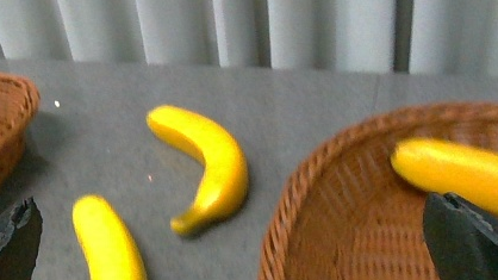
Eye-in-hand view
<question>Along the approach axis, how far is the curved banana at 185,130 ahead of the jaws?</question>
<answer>Around 0.312 m</answer>
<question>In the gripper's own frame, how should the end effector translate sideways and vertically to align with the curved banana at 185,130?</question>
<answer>0.003 m left, 0.188 m down</answer>
